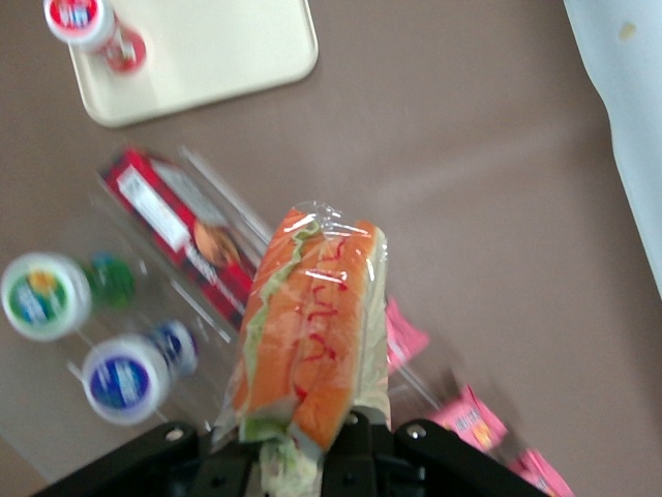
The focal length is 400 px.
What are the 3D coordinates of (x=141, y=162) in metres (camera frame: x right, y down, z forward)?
(-0.165, -0.074, 0.335)

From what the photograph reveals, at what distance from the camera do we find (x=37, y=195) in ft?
1.471

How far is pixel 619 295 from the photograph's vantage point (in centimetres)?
44.3

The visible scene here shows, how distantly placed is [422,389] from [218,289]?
0.257 meters

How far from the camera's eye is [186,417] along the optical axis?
45.0cm

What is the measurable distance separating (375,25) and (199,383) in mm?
442

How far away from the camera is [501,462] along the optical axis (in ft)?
1.471

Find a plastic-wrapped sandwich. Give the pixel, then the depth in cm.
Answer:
(317,325), 11.4 cm

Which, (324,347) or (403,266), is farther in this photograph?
(403,266)

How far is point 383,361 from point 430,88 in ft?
1.242

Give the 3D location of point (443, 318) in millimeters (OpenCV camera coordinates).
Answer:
(120, 77, 446)

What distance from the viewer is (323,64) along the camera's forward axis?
438mm

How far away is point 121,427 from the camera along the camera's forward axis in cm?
45.8

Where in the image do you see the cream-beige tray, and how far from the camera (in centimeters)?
(216, 57), 43.7 centimeters

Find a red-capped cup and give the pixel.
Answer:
(88, 23)

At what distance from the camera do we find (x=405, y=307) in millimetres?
446

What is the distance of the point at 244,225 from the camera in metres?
0.440

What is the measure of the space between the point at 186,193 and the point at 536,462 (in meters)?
0.425

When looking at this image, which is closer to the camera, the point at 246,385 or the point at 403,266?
the point at 246,385

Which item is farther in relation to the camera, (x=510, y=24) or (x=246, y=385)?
(x=510, y=24)
